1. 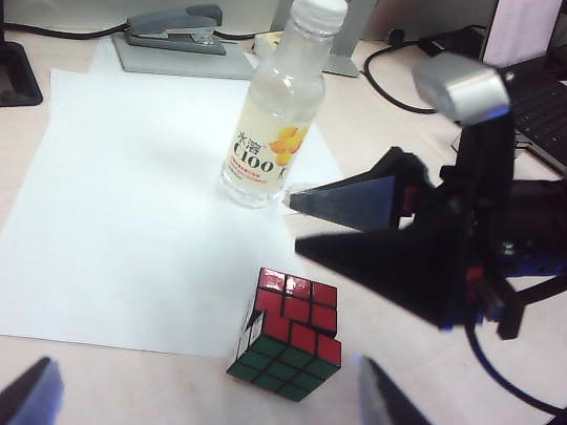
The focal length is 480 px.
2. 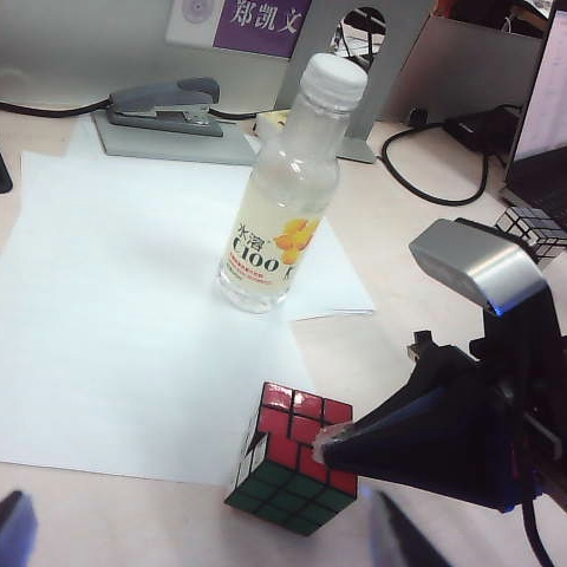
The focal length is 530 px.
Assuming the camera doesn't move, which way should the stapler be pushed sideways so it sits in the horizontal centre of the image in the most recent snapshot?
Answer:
right
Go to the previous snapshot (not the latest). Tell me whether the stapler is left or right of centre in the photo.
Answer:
left
